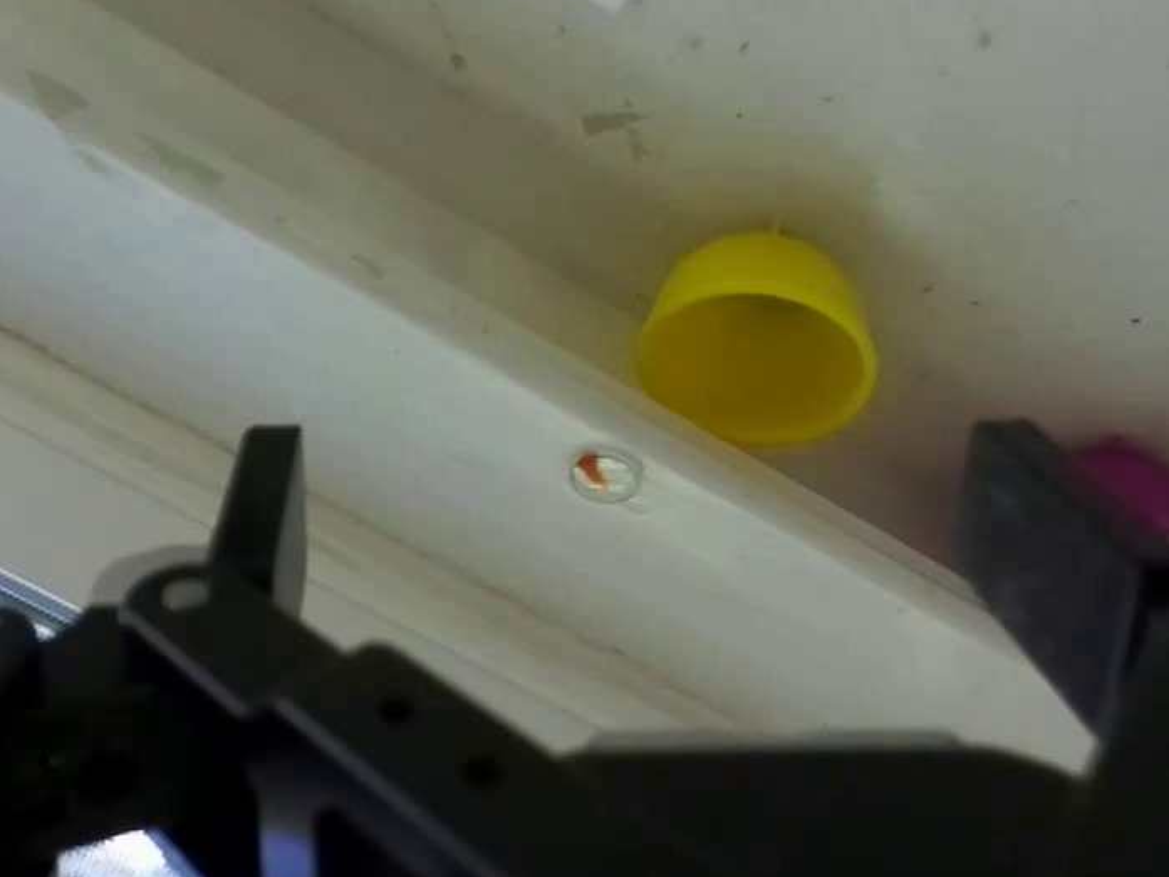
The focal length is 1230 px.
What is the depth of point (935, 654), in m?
0.313
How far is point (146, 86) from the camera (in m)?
0.322
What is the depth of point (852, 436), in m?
0.369
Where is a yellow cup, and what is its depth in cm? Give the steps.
Position in the image: (758, 344)
Opposite edges: (662, 281), (866, 404)
Apparent size = sqrt((866 - 662)**2 + (404 - 281)**2) = 238 px
True size ~ 6.0 cm
Distance from the camera = focal length * true size / apparent size = 1230 * 6.0 / 238 = 31.0 cm
